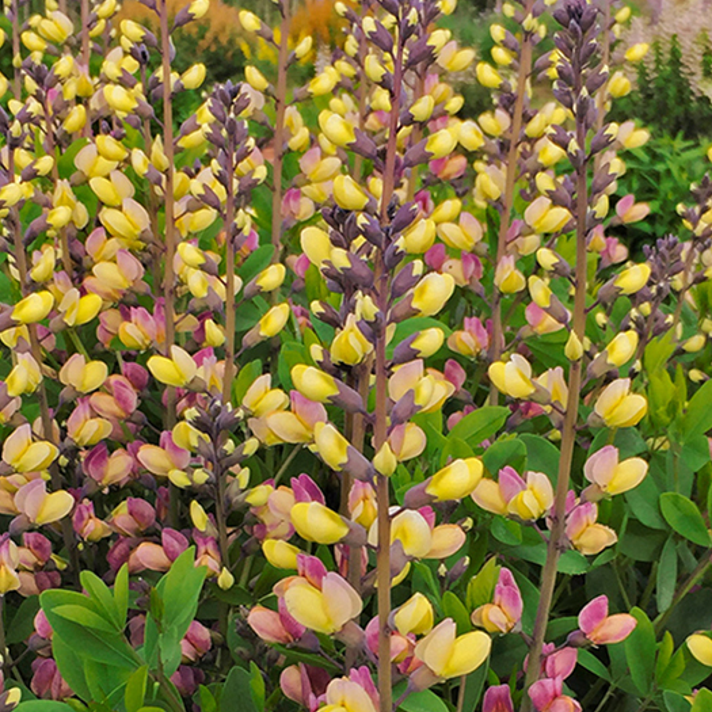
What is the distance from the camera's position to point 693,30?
33.8 feet

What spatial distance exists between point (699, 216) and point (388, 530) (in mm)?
1406

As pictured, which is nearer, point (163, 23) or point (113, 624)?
point (113, 624)

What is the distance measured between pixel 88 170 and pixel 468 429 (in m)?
0.70

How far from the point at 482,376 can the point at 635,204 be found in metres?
0.33

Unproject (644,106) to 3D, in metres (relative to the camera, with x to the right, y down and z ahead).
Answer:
(2.11, -1.81, 9.08)

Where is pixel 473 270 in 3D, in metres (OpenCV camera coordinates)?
(0.17, -0.12, 1.76)

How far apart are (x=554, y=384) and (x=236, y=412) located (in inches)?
13.6

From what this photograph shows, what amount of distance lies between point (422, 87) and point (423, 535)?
1.02m

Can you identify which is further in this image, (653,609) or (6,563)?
(653,609)

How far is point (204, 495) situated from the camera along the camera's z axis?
1407 mm

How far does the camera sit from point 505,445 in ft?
4.61

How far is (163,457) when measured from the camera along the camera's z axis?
54.1 inches

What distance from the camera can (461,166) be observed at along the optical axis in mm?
1999

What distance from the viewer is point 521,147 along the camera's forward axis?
5.98ft

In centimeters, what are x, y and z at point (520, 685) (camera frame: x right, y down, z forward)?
(18, 36, 130)

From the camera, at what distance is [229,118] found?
1.52m

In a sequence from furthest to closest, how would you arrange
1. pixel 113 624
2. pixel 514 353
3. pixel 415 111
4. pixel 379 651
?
pixel 514 353 → pixel 415 111 → pixel 113 624 → pixel 379 651

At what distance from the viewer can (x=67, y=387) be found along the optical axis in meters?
1.58

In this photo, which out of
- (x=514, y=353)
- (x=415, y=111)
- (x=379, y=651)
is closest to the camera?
(x=379, y=651)

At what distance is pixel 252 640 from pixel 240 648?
0.12 ft

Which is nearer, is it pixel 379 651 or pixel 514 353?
pixel 379 651

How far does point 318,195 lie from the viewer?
1833 mm
